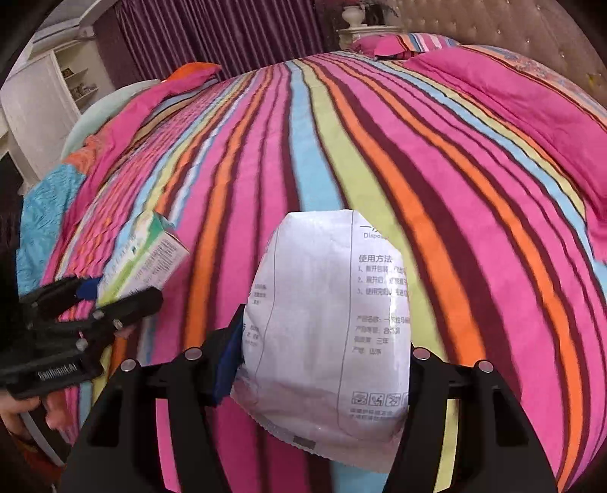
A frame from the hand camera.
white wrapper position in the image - x=330, y=322
